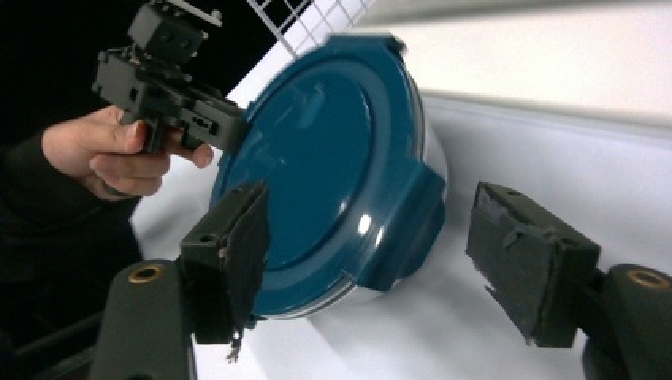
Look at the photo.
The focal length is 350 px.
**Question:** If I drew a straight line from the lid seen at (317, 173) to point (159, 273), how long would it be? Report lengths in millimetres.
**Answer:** Roughly 95 millimeters

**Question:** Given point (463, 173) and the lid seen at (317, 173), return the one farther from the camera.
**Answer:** Point (463, 173)

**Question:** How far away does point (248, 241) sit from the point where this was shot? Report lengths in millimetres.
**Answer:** Roughly 82 millimeters

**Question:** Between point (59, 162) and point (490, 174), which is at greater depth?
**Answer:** Point (59, 162)

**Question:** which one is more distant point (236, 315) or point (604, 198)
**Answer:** Point (604, 198)

